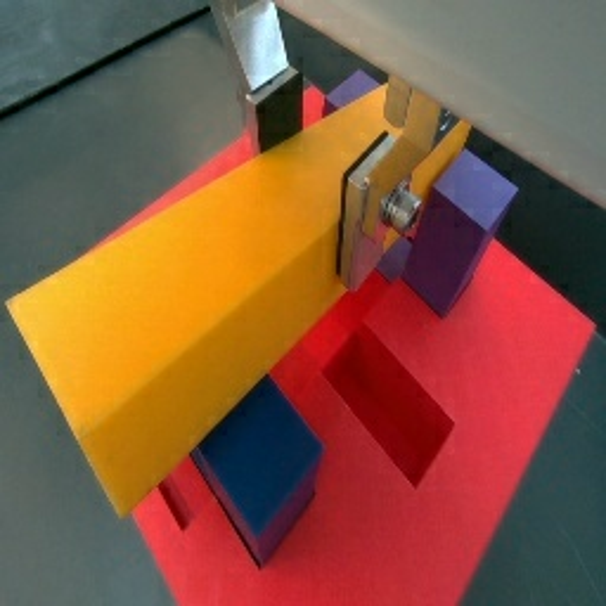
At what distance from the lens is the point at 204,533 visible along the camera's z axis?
15.7cm

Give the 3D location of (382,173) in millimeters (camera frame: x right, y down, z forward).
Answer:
(24, -27, 105)

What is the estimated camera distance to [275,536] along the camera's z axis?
0.135 metres

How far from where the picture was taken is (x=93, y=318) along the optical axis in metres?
0.087

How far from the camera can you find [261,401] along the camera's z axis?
0.413 ft

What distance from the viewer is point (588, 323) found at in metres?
0.209

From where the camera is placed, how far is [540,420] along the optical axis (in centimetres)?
18.3

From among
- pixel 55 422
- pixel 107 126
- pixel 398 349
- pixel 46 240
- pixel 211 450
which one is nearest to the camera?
pixel 211 450

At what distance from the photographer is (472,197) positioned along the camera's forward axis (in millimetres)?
170

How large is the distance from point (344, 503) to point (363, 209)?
0.104 m

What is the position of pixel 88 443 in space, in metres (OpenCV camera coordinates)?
(-0.043, 0.022, 0.075)

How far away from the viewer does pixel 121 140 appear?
1.111ft

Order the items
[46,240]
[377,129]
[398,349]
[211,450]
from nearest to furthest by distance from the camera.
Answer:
[211,450] → [377,129] → [398,349] → [46,240]

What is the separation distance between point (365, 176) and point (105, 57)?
0.394 meters

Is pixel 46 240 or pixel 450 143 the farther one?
pixel 46 240

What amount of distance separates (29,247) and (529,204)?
1.241ft

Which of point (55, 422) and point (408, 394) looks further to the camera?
point (55, 422)

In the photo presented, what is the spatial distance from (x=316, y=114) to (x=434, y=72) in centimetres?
23.0

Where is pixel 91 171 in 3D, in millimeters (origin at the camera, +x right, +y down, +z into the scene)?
(-180, -86, 321)

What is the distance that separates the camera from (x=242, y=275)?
0.101 m

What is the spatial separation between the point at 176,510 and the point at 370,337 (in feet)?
0.387

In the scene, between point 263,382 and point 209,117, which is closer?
point 263,382

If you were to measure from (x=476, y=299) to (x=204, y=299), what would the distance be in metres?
0.174
